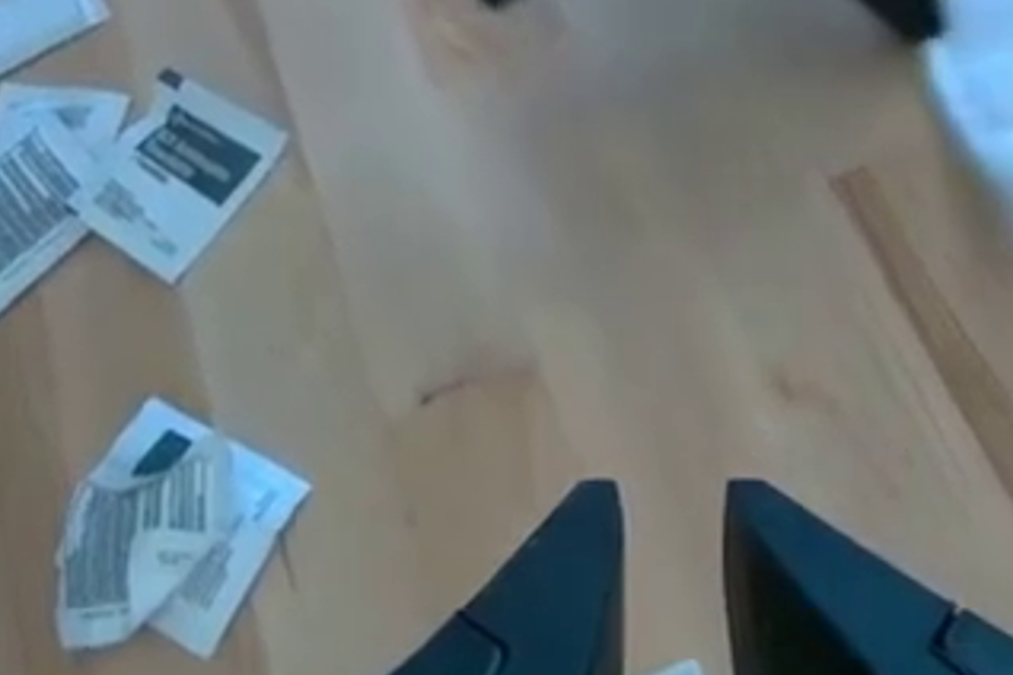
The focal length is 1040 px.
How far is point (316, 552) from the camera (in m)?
0.262
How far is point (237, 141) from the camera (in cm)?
31.5
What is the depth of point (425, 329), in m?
0.280
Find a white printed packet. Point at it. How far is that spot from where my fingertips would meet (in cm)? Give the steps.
Where the fingertips would meet: at (694, 534), depth ~ 10.9 cm
White printed packet: at (199, 148), depth ~ 31.5 cm
Forward = object depth - fingertip depth = 31.5 - 10.9 = 20.6 cm
Right of the fingertips ~ -13.0 cm
Down from the fingertips ~ -8.2 cm
Straight-line distance = sqrt(forward**2 + right**2 + down**2) = sqrt(20.6**2 + (-13.0)**2 + (-8.2)**2) = 25.7 cm
